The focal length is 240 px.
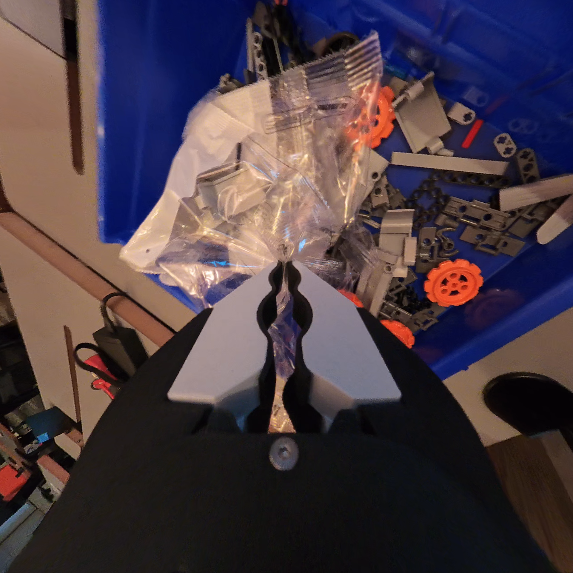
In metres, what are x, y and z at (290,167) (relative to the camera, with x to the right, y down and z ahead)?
(0.002, -0.071, 0.144)

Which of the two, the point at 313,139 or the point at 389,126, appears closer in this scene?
the point at 313,139

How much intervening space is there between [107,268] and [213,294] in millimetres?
328

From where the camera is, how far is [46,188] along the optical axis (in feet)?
1.164

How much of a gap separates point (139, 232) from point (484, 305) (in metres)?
0.252

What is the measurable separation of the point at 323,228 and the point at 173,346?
103 millimetres

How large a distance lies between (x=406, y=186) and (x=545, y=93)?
8.3cm

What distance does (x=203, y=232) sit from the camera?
0.509 ft

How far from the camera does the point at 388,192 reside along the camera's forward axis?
187 mm

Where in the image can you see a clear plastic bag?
(248, 192)

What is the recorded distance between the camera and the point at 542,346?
0.199 meters

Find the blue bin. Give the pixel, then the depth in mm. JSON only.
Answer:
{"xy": [149, 93], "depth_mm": 154}

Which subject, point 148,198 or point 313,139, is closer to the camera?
point 313,139

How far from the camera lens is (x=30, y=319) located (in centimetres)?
51.9

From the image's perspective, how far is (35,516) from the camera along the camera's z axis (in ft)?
13.973

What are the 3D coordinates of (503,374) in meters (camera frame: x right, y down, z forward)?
(0.200, 0.080, 0.221)

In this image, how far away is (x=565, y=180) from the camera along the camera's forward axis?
0.457 ft

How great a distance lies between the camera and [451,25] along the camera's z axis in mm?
102

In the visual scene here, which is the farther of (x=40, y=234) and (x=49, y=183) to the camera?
(x=40, y=234)
